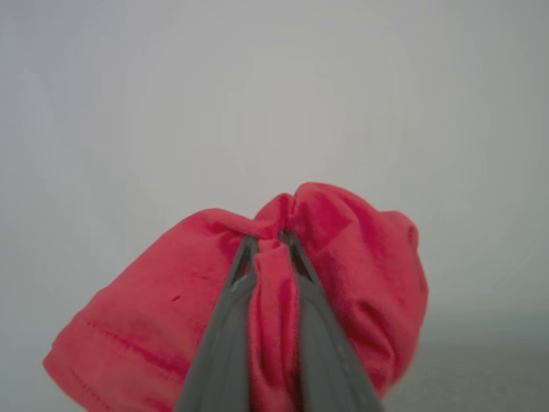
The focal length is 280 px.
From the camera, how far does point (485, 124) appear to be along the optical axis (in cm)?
36.1

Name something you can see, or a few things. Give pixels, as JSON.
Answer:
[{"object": "garment", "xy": [353, 275]}]

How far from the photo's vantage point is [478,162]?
386 millimetres

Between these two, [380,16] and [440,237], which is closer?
[380,16]

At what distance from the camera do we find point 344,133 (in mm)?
410

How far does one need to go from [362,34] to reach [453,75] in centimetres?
12.6

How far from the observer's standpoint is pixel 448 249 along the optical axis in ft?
1.496

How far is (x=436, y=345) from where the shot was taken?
430mm

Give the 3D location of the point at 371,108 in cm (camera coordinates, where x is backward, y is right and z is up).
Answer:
(-38.5, 13.5, 13.6)

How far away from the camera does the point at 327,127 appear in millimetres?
412

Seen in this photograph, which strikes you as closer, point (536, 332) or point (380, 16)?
point (380, 16)

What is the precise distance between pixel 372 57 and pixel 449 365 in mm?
441

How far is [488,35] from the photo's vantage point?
0.317 metres

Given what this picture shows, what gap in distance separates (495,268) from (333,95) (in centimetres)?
38.5

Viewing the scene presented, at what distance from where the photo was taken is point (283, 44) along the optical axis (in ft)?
1.233

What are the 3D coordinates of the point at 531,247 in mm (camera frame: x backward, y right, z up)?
(-425, 399, -65)

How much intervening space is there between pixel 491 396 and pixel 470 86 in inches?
15.63
